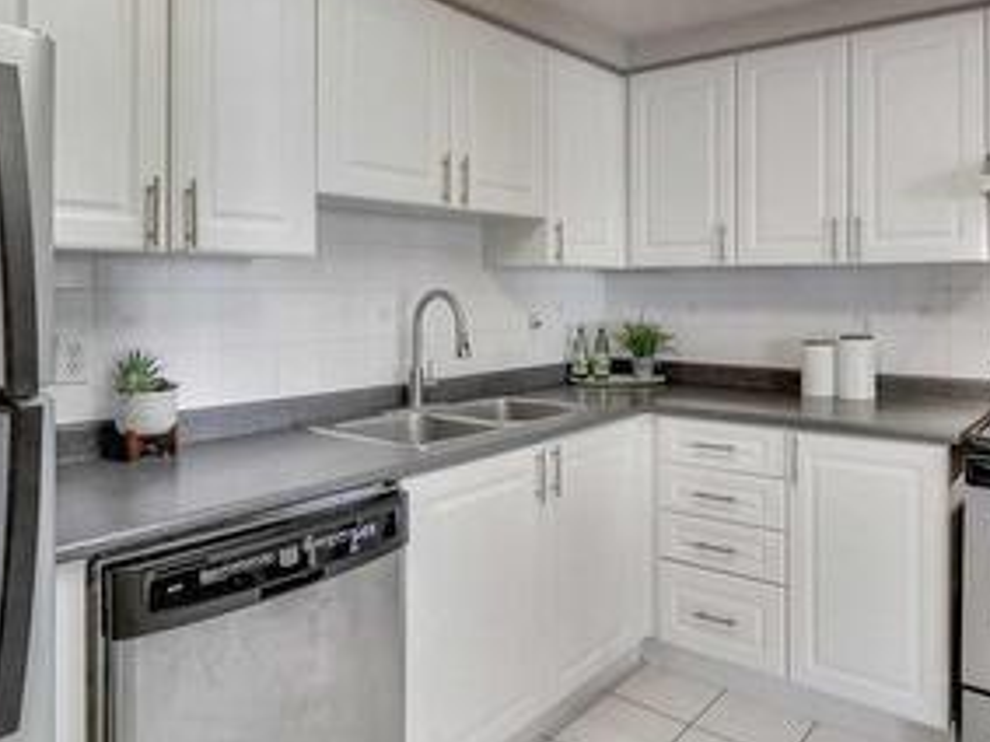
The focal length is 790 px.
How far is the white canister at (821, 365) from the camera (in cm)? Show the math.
Edge pixels: (818, 338), (818, 399)
Physical size ≈ 21.5 cm
Size in the image = 399 - 338 = 61 px
Depth = focal length × physical size / size in the image = 790 × 21.5 / 61 = 278.4 cm
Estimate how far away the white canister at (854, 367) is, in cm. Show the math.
Edge pixels: (856, 334), (856, 401)
Physical size ≈ 23.3 cm
Size in the image = 401 - 334 = 67 px
Depth = focal length × physical size / size in the image = 790 × 23.3 / 67 = 274.7 cm
